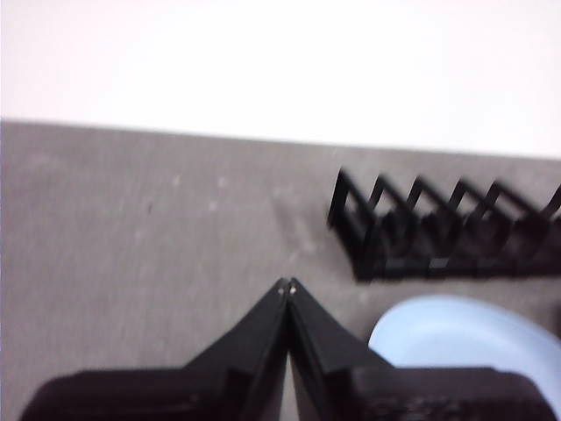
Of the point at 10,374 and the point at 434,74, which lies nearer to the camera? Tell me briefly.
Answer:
The closer one is the point at 10,374.
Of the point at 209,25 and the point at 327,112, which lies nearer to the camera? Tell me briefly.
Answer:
The closer one is the point at 209,25.
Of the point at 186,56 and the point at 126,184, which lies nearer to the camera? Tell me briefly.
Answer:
The closer one is the point at 126,184.
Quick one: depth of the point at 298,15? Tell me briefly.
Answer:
Looks like 672 millimetres.
